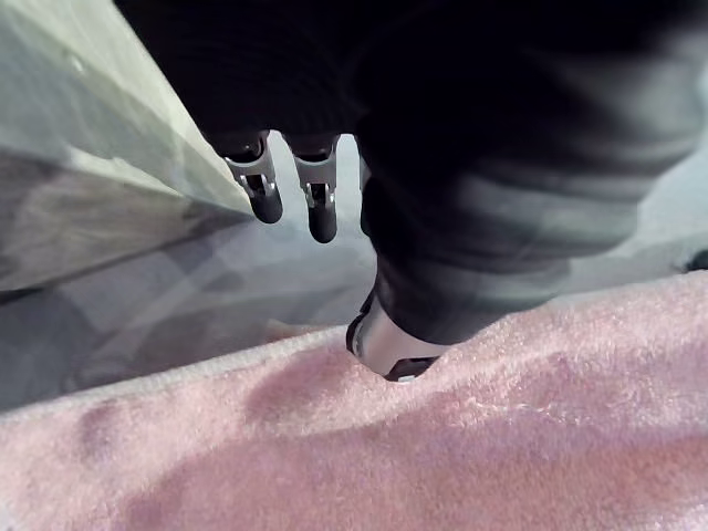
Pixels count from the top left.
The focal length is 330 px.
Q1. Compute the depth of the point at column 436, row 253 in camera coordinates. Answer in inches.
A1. 2.4in.

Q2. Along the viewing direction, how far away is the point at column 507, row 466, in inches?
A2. 6.3in.

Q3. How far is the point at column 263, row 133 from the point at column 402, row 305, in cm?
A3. 9.4cm.

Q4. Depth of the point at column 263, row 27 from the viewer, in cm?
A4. 5.6cm.

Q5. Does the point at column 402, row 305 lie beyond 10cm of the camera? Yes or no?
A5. No.

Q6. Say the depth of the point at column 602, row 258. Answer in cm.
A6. 18.6cm.

